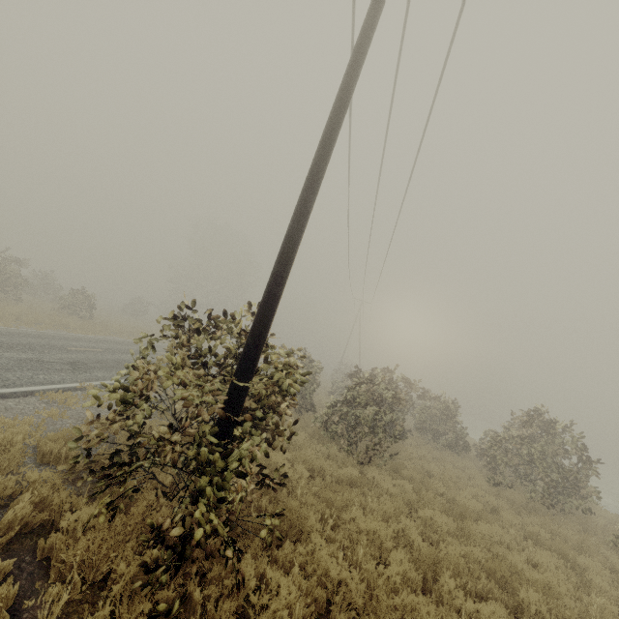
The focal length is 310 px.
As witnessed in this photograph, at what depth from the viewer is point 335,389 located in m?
21.9

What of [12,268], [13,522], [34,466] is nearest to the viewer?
[13,522]

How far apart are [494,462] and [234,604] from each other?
13796 mm

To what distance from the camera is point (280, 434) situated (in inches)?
188

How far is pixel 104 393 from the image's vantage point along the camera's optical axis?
31.9 ft

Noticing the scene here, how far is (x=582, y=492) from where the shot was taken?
1127 cm

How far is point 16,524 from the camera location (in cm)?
388

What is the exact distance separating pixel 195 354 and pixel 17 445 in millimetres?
3179

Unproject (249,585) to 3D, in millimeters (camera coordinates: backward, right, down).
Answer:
(-3930, -768, 3506)

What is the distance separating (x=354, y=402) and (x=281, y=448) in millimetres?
7382

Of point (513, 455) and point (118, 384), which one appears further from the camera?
point (513, 455)

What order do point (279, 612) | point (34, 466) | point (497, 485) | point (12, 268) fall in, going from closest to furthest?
point (279, 612) → point (34, 466) → point (497, 485) → point (12, 268)

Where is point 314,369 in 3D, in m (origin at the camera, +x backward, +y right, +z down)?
(-15.45, 0.27, 3.02)

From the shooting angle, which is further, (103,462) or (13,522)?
(103,462)

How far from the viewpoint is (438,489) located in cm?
980

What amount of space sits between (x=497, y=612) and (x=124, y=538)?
5.62 metres

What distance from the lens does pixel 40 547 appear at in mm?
3820

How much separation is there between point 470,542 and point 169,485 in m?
6.74

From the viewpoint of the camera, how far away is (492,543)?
781 centimetres

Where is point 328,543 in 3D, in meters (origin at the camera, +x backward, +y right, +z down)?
(-5.91, 0.36, 4.46)

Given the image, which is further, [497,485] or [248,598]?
[497,485]

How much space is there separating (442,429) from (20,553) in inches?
658
